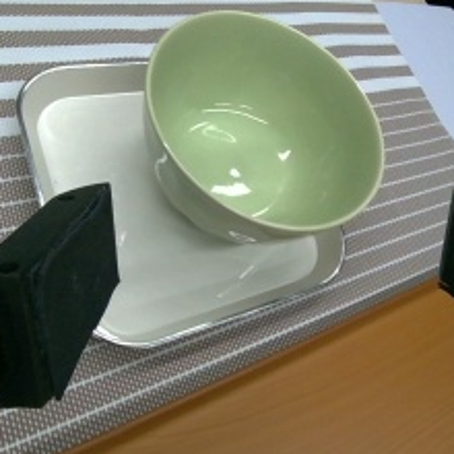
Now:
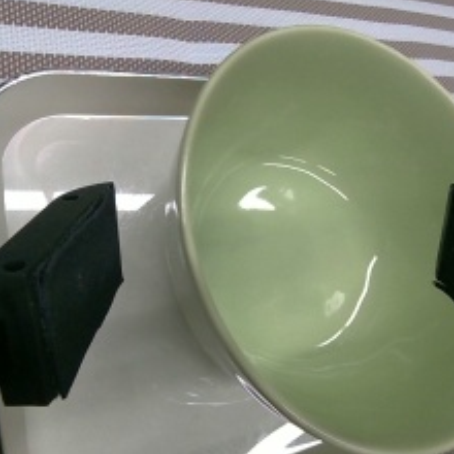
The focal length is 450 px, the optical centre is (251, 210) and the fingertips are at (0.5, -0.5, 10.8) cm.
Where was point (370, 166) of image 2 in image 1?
[286, 106]
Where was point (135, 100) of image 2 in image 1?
[112, 82]
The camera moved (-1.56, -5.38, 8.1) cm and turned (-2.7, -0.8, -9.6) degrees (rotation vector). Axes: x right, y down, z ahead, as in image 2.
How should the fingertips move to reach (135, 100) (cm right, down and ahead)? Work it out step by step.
Match in image 1: (112, 82)
Lens distortion: small
With the camera's turn undone = (112, 82) rotated by (2.7, 0.8, 9.6) degrees = (142, 38)
Parallax in y = 38 − 100 = -62 px
Pixels from centre = 38 − 210 = -172 px
Depth = (focal length × move down − pixels from centre × move ahead) ÷ parallax = (450 × (-5.38) − (-172) × 8.1) ÷ (-62) = (-2421 − (-1393.2)) ÷ (-62) = -1027.8 ÷ (-62) = 16.6 cm
Right of the camera = (x − centre x) × depth ÷ focal length = (135 − 251) × 16.6 ÷ 450 = -4.3 cm
Down from the camera = (y − centre y) × depth ÷ focal length = (100 − 210) × 16.6 ÷ 450 = -4.1 cm
From the fingertips = (right, down, depth) − fingertips = (-4.3, -4.1, 16.6) − (0.5, -0.5, 10.8) = (-4.8, -3.6, 5.8) cm
Between the fingers? no
